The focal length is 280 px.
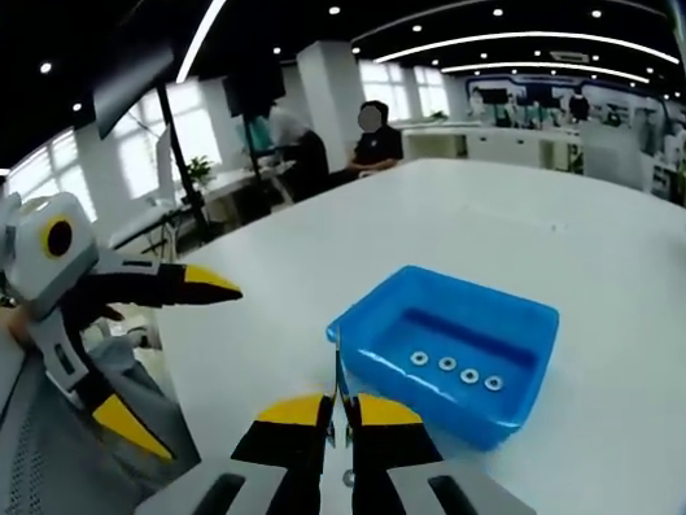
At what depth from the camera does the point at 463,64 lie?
4728mm

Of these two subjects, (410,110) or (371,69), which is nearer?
(371,69)

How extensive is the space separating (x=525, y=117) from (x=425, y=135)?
105.87 inches

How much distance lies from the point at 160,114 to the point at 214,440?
14.481 ft

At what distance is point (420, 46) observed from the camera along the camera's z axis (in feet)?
12.800

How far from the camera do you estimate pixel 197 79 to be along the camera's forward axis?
3.174m

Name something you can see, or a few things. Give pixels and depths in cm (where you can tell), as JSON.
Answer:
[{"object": "tweezers", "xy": [339, 378]}, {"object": "container", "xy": [451, 344], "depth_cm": 23.9}]

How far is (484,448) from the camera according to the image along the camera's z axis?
0.142 m

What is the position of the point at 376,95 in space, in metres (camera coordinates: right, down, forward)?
(0.669, -3.159, 4.659)

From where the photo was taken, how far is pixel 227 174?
281.4 centimetres

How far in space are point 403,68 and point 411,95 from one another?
25.91 inches

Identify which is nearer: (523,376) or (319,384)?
(523,376)

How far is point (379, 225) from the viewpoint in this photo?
0.547 m

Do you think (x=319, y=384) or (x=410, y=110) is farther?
(x=410, y=110)

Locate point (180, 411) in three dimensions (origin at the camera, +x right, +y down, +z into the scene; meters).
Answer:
(-0.170, 0.161, 0.218)

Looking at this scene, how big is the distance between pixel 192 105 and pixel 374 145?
3.164 meters

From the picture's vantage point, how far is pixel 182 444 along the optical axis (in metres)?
0.184

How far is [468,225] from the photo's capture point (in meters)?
0.473
